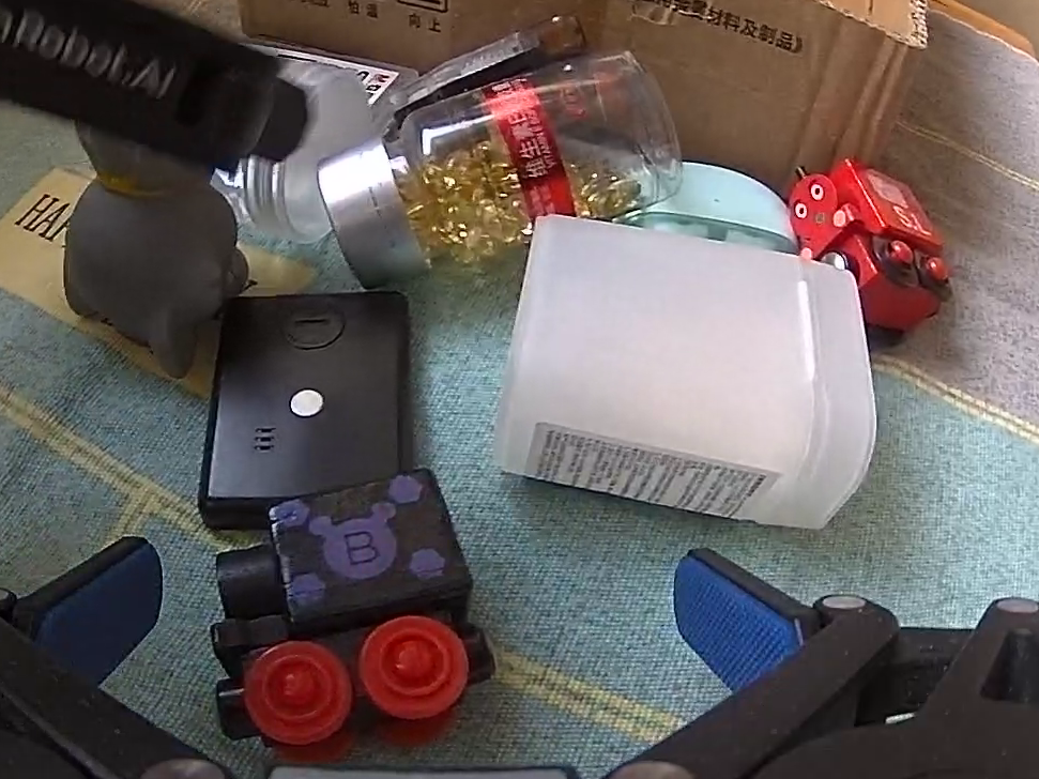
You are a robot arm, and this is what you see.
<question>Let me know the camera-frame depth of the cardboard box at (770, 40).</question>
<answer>208 mm</answer>
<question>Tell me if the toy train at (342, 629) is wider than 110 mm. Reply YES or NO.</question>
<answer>NO</answer>
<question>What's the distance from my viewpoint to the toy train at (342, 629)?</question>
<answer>144 mm</answer>
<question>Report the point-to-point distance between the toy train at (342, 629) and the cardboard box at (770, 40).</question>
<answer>200 mm</answer>
